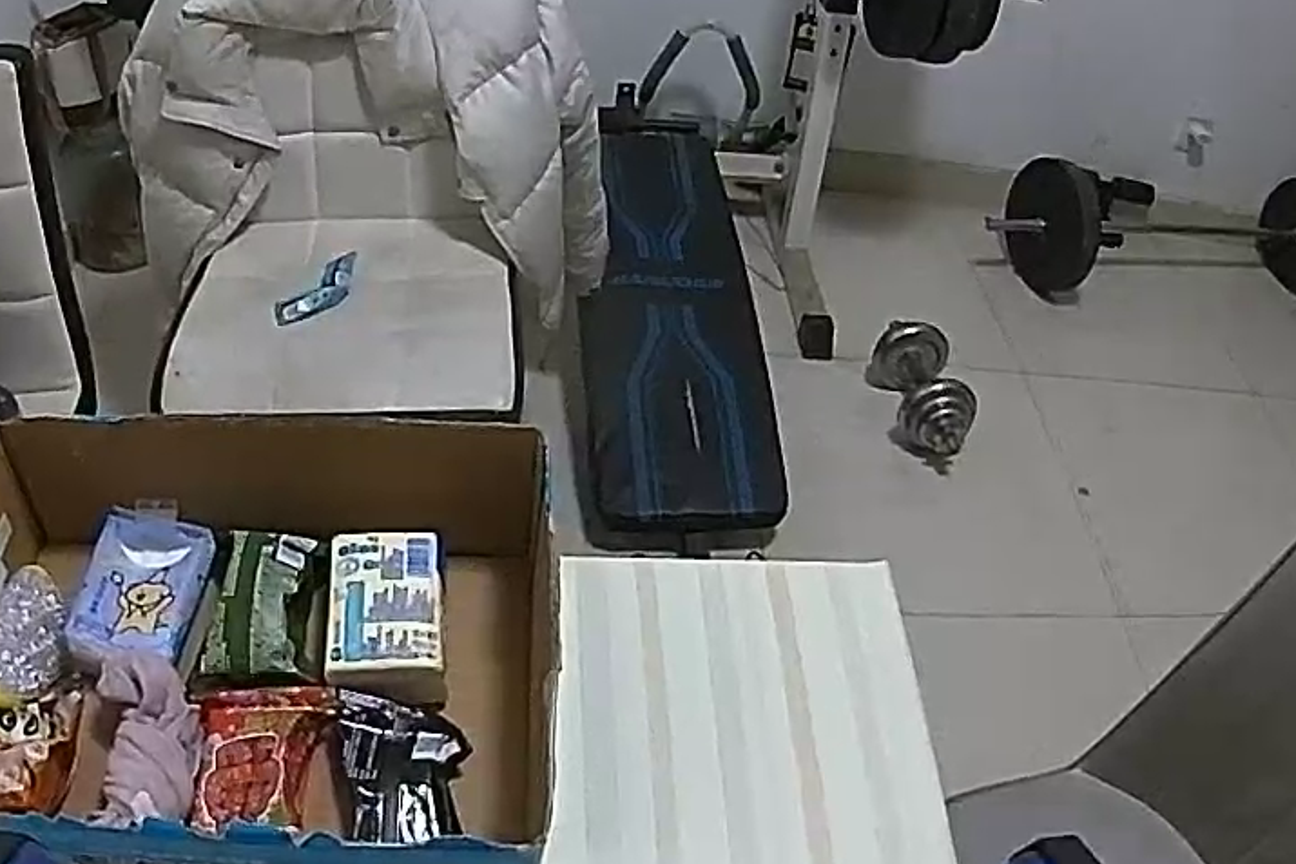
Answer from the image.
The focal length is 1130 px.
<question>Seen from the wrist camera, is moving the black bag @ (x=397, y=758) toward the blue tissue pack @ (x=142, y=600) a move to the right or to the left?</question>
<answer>Left.</answer>
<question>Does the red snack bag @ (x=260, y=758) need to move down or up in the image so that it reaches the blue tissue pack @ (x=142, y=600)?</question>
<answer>Up.</answer>
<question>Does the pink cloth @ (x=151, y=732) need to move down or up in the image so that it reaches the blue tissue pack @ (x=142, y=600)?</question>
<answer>Up.</answer>
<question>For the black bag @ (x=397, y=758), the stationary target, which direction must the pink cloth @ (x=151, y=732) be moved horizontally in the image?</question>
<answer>Right.</answer>
